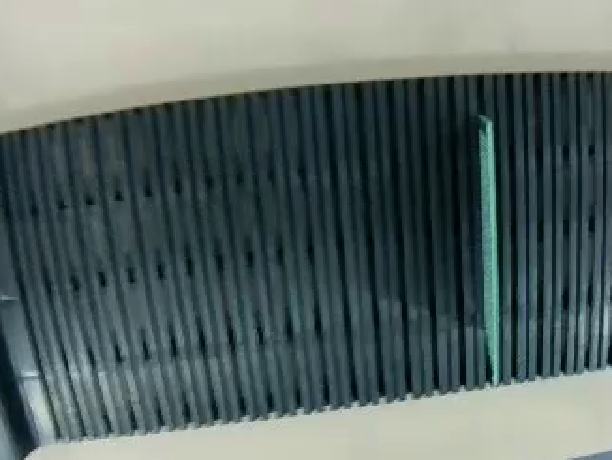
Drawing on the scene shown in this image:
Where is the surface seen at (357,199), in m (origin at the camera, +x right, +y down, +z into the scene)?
(0.026, -0.016, 0.346)

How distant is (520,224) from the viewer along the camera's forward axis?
35.2 centimetres

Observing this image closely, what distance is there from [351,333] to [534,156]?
13.8 centimetres

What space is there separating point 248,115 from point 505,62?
0.146 meters

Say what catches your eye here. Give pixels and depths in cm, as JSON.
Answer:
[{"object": "rack", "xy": [186, 258], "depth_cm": 34.8}]

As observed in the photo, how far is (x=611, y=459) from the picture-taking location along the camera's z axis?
144.9 centimetres

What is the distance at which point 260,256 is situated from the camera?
1.143ft

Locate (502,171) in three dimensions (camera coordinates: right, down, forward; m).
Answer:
(0.103, -0.032, 0.344)

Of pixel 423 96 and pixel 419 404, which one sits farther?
pixel 419 404

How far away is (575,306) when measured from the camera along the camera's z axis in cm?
36.5

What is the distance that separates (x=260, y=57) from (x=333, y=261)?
0.382ft

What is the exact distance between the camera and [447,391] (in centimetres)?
37.1

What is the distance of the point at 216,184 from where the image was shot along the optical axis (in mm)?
341

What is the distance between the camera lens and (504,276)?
1.174 ft

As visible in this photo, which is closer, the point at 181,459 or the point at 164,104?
the point at 164,104

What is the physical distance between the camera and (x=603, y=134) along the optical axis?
1.131 ft

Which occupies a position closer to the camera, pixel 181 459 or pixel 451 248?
pixel 451 248

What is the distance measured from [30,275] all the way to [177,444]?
0.135 m
